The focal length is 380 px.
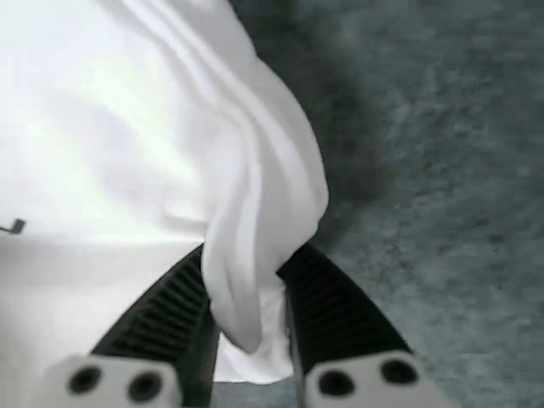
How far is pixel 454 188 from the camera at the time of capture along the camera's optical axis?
0.103 metres

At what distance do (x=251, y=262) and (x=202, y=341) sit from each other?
24mm

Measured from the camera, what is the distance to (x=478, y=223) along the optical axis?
10.8 centimetres

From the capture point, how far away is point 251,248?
0.340 ft

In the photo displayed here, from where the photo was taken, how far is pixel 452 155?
98mm

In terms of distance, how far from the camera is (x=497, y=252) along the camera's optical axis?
0.113m

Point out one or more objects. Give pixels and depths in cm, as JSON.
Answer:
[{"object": "white shirt", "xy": [255, 205], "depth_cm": 10.0}]

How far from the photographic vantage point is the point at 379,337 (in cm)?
8.5

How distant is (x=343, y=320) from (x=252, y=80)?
0.196 ft

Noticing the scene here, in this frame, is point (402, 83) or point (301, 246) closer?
point (402, 83)

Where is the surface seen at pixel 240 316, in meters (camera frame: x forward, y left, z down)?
(0.106, 0.007, 0.033)

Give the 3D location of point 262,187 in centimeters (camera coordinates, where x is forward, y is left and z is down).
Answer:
(9.7, 0.1, -0.3)

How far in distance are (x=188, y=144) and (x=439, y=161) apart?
0.064 m

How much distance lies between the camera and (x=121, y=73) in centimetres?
9.0

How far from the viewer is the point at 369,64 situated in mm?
88

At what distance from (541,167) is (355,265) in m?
0.055

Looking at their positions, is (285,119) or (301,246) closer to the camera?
(285,119)

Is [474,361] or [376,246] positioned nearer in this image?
[376,246]
